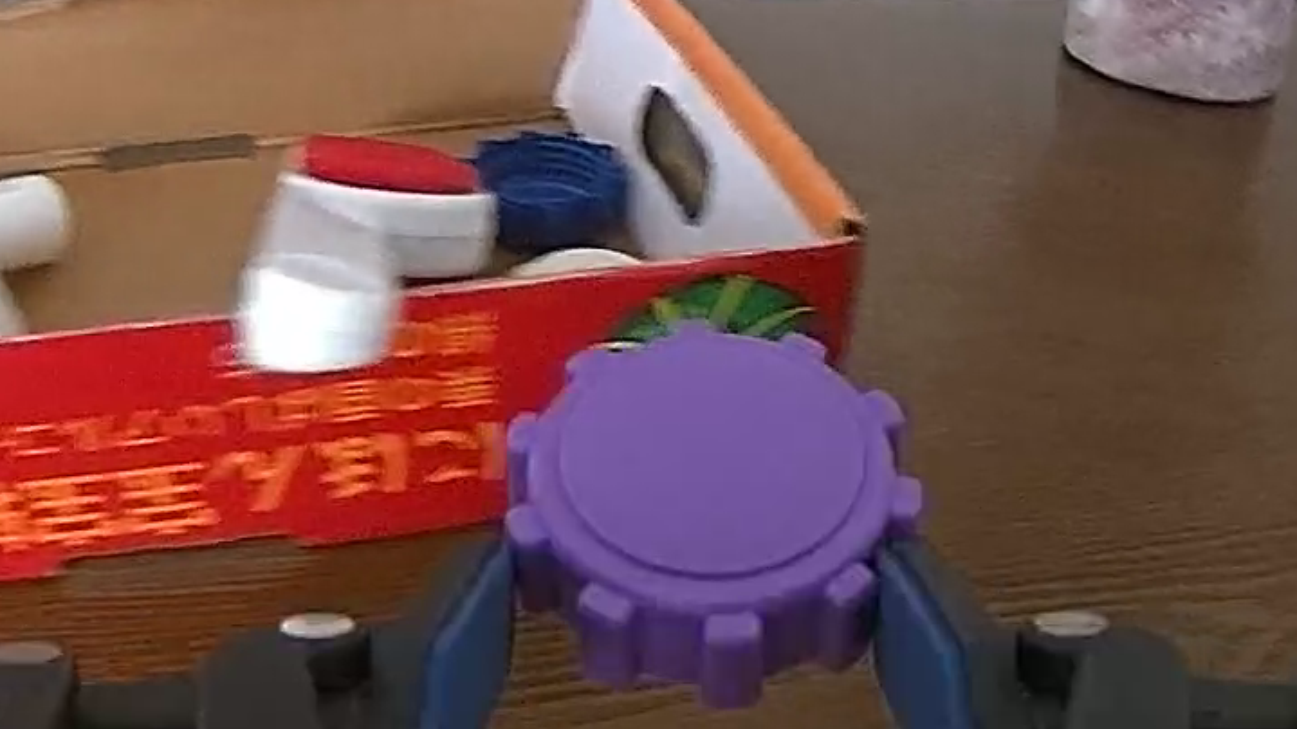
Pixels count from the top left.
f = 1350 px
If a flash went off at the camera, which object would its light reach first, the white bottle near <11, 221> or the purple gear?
the purple gear
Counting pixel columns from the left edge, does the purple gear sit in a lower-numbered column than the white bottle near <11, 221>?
no
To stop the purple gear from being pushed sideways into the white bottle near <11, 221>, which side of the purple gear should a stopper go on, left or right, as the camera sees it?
left
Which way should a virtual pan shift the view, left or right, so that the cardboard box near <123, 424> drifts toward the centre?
left
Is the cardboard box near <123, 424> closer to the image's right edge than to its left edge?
no
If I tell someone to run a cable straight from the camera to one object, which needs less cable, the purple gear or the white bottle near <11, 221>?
the purple gear
